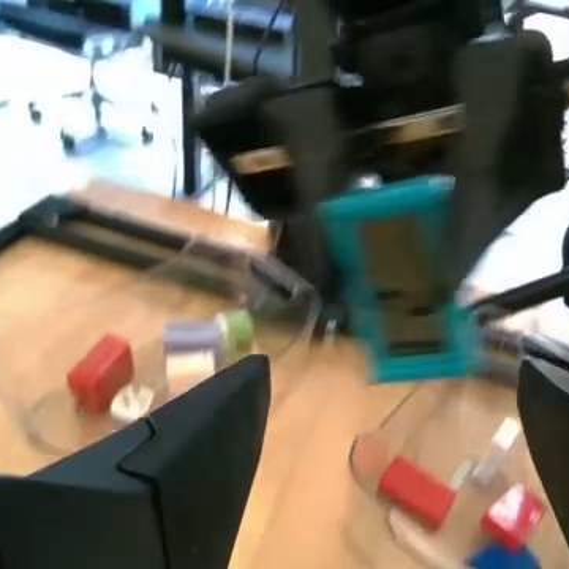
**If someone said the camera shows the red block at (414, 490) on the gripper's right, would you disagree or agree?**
agree

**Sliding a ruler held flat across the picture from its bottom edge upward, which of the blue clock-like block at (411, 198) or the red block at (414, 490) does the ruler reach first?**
the red block

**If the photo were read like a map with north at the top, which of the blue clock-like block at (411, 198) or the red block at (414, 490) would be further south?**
the red block

